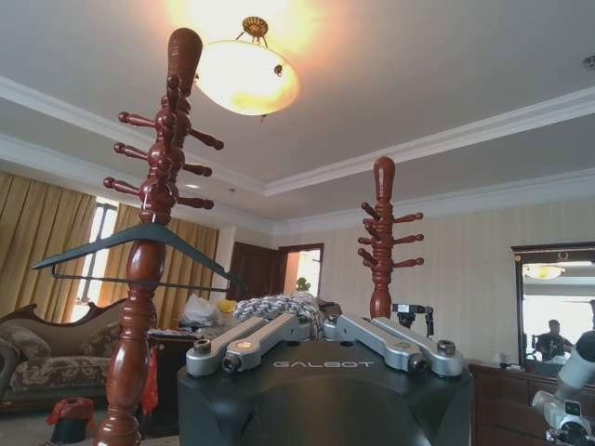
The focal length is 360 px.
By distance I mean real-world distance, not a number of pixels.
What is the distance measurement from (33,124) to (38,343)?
6.441ft

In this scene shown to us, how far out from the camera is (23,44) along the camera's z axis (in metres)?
2.397

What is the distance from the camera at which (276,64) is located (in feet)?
5.727

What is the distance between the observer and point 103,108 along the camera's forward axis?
10.171 feet

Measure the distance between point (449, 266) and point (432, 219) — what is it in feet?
1.791

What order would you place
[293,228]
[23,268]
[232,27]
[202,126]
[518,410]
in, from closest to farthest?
[232,27] < [518,410] < [202,126] < [23,268] < [293,228]

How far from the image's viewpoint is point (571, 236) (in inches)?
117.55

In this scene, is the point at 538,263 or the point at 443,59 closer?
the point at 443,59

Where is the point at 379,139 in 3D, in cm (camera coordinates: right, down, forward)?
(73.9, -73.8, 311.7)

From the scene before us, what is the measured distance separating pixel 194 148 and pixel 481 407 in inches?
133.80

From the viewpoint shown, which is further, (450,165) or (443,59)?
(450,165)

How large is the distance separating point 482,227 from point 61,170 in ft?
14.458

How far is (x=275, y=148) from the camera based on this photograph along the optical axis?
3.489 metres

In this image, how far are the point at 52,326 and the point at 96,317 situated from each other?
1.393 ft

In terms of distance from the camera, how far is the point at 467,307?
344.9 centimetres

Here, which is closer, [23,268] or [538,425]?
[538,425]

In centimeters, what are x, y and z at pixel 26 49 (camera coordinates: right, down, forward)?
(-181.4, -120.0, 245.0)

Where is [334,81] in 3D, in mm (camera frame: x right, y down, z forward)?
(271, -964, 2416)

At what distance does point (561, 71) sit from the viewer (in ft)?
6.876

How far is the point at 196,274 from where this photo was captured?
535.4 cm

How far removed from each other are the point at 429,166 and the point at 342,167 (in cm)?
84.0

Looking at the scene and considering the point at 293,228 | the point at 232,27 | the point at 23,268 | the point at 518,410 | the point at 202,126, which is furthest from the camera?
the point at 293,228

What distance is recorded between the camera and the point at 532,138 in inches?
102.33
